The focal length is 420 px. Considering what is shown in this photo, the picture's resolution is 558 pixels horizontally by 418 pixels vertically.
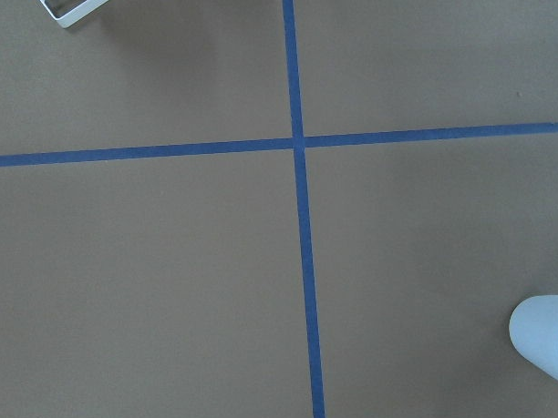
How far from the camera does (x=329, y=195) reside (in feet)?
1.239

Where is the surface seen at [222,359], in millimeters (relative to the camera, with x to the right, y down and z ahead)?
(-49, 129, 362)

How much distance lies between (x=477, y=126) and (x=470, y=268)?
0.129 m

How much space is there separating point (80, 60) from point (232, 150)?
0.159 meters

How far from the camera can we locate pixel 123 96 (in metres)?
0.380

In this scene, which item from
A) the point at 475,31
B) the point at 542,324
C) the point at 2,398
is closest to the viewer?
the point at 542,324

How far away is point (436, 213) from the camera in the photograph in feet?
1.244

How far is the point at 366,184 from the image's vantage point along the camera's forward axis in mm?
380

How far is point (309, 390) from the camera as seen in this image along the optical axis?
0.362 meters

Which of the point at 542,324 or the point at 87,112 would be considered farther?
the point at 87,112

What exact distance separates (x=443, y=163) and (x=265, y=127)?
0.536ft

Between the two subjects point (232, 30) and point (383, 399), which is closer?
point (383, 399)

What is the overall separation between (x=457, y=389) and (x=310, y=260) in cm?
16.9

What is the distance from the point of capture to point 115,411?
0.356m

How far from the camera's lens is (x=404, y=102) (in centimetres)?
38.8

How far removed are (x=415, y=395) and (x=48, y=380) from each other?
31.4cm

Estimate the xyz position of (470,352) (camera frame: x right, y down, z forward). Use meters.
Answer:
(0.167, 0.126, 0.369)

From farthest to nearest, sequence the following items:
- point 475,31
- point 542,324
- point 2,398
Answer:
1. point 475,31
2. point 2,398
3. point 542,324

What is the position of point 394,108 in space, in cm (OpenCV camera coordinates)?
(10.5, -9.1, 38.7)

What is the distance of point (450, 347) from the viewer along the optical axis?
369 millimetres

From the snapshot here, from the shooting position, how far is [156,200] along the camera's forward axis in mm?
373

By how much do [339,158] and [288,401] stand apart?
0.215m
